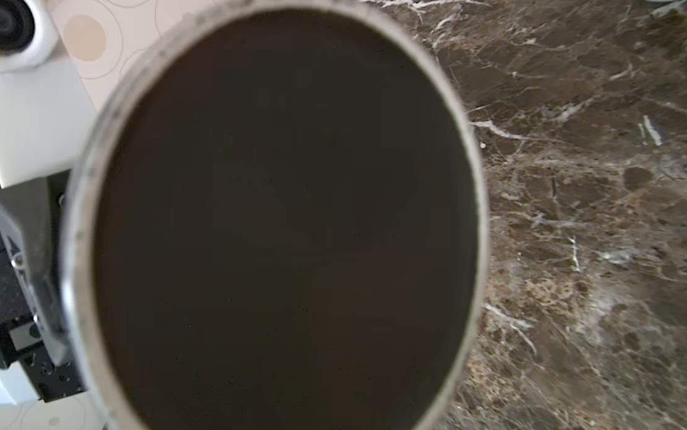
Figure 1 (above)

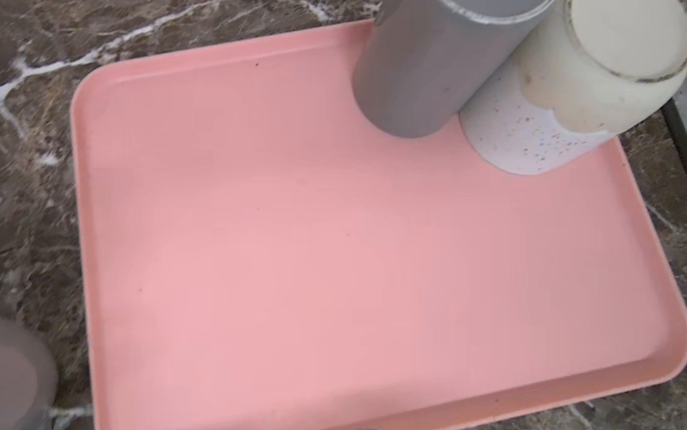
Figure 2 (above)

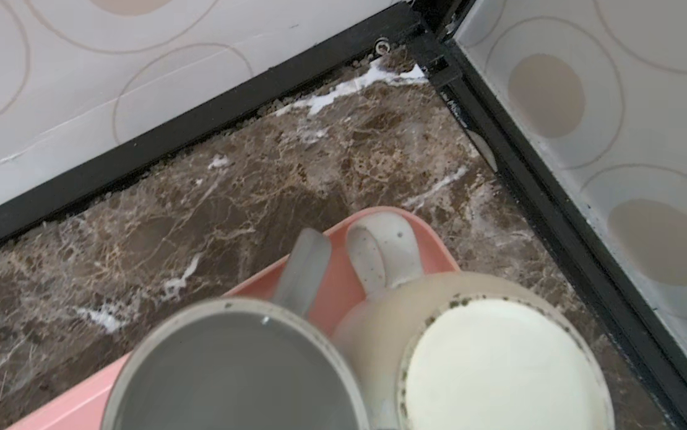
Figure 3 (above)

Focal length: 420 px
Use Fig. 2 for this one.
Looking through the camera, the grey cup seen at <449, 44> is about 230 mm away.
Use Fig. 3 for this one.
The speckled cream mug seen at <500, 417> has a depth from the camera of 143 mm.
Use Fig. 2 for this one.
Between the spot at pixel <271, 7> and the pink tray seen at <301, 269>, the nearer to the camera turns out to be the pink tray seen at <301, 269>.
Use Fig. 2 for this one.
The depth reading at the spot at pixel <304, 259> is 284 mm.
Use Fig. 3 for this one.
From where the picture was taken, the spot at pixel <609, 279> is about 334 mm away.
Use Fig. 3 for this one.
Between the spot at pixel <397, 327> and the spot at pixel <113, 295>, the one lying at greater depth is the spot at pixel <113, 295>.
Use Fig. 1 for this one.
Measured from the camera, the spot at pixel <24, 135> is 140 mm away.
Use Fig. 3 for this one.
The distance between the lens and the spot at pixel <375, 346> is 152 mm.
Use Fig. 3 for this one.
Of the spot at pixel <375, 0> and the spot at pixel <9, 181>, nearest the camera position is the spot at pixel <9, 181>.
